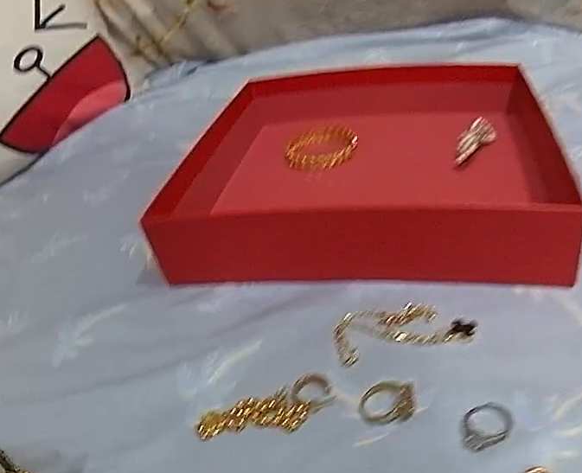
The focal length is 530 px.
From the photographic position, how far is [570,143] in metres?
0.392

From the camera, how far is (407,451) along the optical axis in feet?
0.656

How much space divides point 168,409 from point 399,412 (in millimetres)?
110

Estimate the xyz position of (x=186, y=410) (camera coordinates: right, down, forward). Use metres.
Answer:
(-0.050, 0.081, 0.241)

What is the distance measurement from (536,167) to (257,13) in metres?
0.423

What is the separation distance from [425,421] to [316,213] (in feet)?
0.383

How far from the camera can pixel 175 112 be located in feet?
1.905

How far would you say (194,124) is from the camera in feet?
1.823

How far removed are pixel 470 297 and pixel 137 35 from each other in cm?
64.0

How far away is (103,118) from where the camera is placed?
2.028ft

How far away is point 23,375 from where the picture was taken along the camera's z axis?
11.27 inches

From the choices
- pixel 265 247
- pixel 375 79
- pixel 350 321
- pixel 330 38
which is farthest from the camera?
pixel 330 38

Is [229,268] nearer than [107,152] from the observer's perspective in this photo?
Yes

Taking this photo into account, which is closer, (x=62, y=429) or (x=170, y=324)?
(x=62, y=429)

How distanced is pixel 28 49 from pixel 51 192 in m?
0.208

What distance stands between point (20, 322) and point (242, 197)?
0.601 feet

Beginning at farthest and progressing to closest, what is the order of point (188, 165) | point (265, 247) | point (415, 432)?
point (188, 165) > point (265, 247) > point (415, 432)

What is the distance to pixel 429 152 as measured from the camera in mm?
407

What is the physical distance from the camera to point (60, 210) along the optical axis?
0.470 meters

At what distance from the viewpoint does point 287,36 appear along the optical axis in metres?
0.656

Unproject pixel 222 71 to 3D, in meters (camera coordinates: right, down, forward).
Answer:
(-0.078, -0.198, 0.611)

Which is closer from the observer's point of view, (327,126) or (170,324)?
(170,324)

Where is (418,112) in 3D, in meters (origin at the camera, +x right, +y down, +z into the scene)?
(0.113, -0.116, 0.469)
